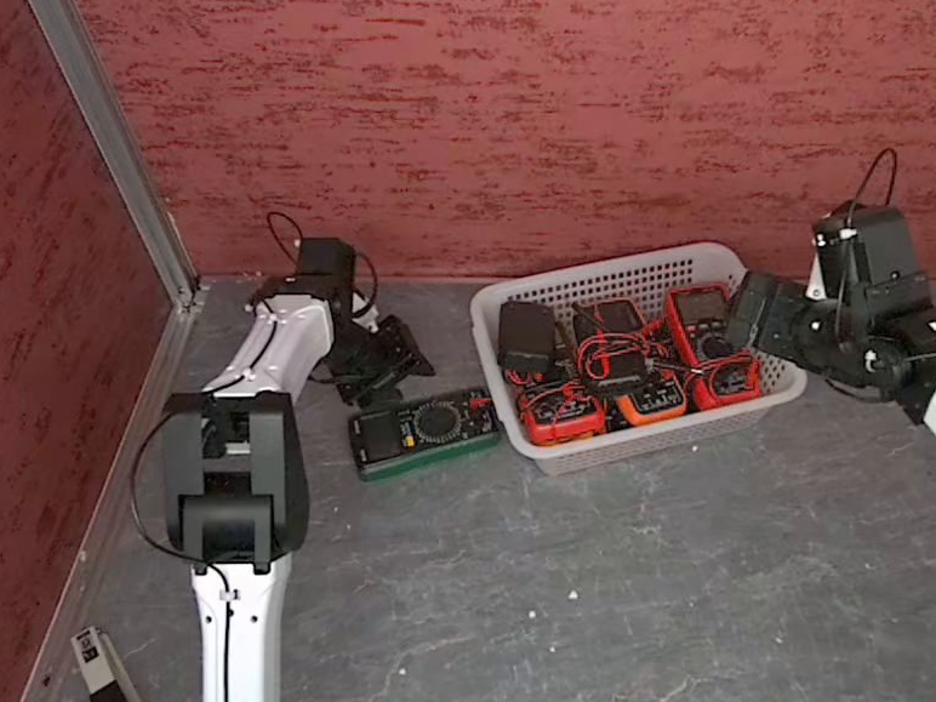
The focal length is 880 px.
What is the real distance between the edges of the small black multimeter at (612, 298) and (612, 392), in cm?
12.6
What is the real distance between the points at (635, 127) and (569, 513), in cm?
47.1
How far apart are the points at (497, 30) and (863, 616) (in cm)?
74.6
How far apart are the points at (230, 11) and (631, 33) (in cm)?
43.8
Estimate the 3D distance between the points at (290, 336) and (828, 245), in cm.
45.3
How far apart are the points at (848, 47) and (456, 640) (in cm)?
77.8
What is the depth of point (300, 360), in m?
0.762
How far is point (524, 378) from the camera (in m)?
1.013
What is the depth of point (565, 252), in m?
1.233
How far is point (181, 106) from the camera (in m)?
1.052
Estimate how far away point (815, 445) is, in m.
1.069
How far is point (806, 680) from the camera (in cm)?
89.0
